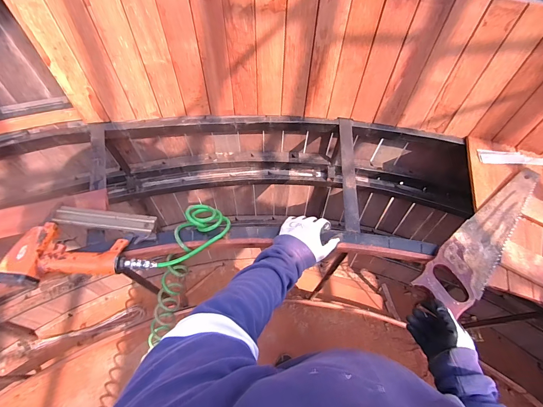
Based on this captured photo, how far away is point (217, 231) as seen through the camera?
66.2cm

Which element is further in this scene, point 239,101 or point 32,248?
point 239,101

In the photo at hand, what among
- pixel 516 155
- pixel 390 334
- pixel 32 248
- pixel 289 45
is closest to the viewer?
pixel 32 248

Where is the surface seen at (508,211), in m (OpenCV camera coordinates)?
(0.551, 0.018, 0.654)

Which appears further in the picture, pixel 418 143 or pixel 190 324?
pixel 418 143

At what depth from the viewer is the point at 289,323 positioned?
131.6 centimetres

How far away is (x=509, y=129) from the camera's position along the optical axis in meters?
0.731

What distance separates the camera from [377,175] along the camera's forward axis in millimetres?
1010

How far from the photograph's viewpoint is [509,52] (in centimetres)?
60.2

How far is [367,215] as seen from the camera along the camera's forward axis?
1.202m

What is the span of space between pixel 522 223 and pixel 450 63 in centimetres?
40.3

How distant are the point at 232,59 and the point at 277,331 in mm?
1081

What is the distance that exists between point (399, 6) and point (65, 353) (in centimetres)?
165.9

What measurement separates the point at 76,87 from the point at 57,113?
0.408ft

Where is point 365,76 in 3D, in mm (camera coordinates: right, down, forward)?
(237, -320, 714)

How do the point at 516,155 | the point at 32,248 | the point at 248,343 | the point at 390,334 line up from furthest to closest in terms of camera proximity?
1. the point at 390,334
2. the point at 516,155
3. the point at 32,248
4. the point at 248,343

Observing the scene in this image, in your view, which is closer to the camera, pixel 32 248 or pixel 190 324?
pixel 190 324

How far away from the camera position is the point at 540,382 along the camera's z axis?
1205 millimetres

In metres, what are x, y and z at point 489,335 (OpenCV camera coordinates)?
(0.971, 0.587, 1.282)

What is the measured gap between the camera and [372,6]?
23.08 inches

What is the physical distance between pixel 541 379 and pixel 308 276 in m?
1.052

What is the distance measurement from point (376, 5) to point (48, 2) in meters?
0.641

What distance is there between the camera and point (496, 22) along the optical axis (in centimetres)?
56.6
